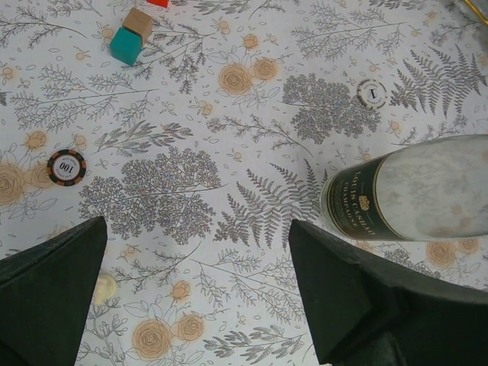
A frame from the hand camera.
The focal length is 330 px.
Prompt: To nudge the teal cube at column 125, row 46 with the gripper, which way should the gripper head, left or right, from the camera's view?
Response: left

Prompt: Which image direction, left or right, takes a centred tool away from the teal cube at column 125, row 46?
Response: right

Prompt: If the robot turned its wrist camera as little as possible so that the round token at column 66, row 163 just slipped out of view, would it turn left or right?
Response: right

